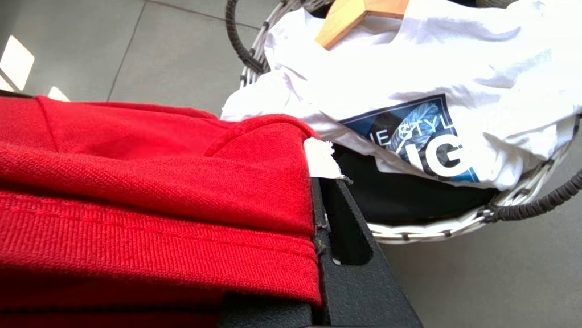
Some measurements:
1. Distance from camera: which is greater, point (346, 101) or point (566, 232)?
point (566, 232)
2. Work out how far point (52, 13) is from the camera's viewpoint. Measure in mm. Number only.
1078
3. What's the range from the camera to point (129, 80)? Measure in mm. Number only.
966
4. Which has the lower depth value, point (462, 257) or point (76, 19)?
point (462, 257)
